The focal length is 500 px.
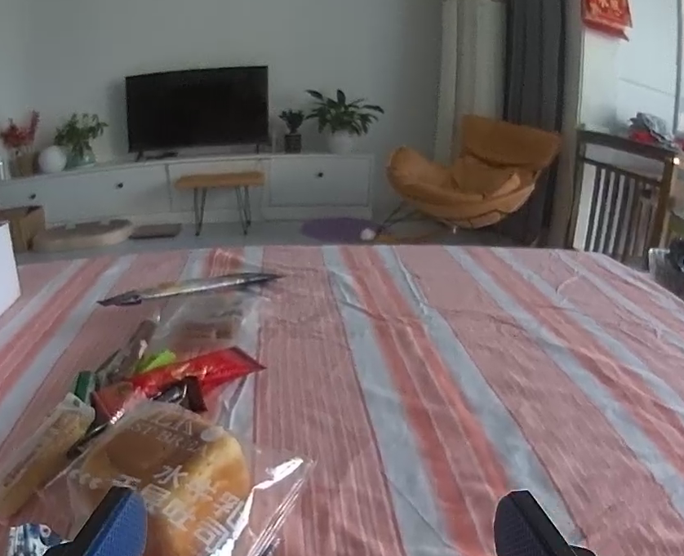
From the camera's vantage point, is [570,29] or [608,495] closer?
[608,495]

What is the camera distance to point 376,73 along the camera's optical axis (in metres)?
2.920

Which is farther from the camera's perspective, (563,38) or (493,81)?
(493,81)

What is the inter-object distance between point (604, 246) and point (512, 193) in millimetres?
586

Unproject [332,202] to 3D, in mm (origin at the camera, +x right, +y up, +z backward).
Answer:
(-53, 448, -2943)

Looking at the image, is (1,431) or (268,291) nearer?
(1,431)

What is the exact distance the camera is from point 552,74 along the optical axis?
234.7 cm

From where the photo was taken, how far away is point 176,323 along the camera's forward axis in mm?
442

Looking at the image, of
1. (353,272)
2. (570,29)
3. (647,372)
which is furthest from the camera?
(570,29)

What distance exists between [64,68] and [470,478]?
3.314 meters

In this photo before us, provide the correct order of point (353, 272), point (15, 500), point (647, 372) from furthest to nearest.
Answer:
point (353, 272) → point (647, 372) → point (15, 500)

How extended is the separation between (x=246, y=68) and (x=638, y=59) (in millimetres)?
2224

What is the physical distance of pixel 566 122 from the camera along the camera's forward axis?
2.355m

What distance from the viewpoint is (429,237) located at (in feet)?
8.012

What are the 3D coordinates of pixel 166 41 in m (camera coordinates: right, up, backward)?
(-1.025, 1.480, -2.706)

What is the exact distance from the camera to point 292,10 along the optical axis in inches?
108.34

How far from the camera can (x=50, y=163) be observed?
9.001 ft

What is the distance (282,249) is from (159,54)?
2.607 meters

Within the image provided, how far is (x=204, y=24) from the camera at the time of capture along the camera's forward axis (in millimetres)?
2711

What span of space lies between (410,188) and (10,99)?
2591 millimetres

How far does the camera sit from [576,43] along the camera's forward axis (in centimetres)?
217.2

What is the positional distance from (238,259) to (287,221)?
2269mm

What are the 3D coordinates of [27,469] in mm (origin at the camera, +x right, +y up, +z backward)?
(-187, -107, -240)
